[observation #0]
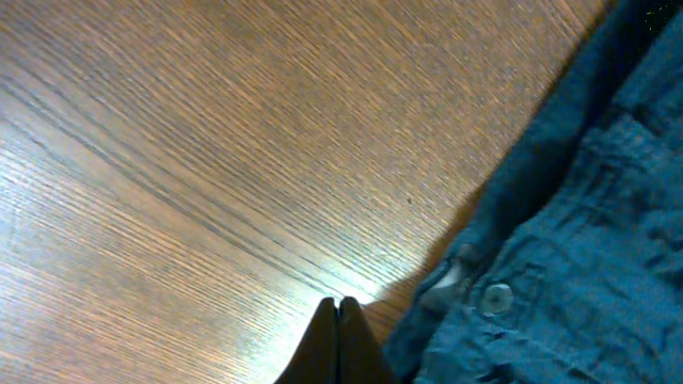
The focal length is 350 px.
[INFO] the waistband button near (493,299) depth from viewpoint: 186 millimeters
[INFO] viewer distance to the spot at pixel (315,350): 65 millimeters
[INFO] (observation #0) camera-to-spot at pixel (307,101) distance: 143 millimeters
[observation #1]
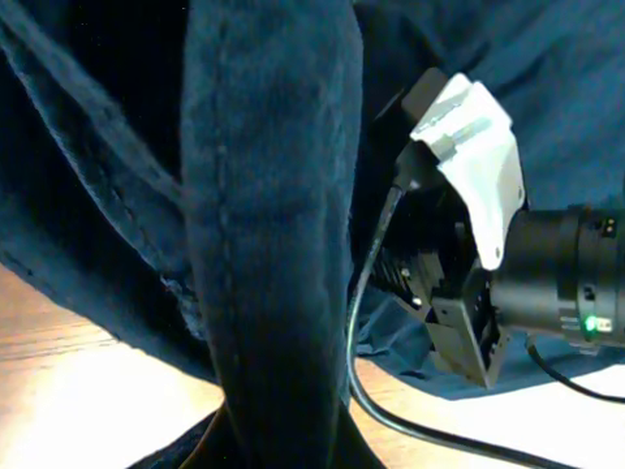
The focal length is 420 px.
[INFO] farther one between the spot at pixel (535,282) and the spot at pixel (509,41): the spot at pixel (509,41)
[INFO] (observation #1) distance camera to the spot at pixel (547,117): 262 millimeters
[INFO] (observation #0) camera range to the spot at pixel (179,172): 144 millimeters
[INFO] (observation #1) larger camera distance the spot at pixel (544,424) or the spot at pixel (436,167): the spot at pixel (544,424)
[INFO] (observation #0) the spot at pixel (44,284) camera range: 151 millimeters
